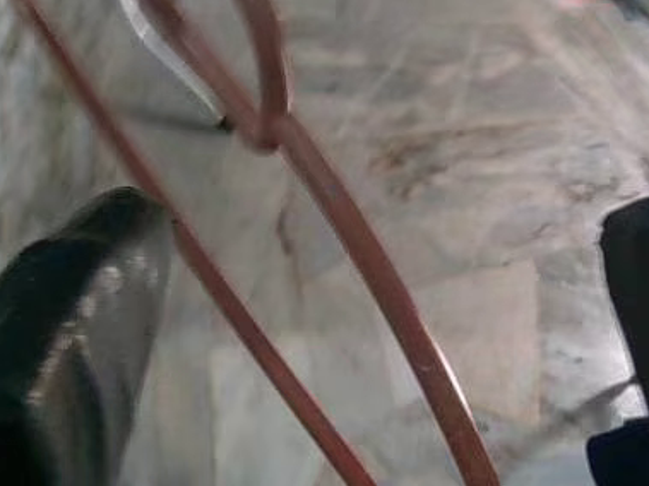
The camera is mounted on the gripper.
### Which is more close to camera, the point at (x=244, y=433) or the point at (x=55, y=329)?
the point at (x=55, y=329)

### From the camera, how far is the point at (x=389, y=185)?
118.8 centimeters

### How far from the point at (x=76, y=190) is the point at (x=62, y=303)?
93.0 centimeters

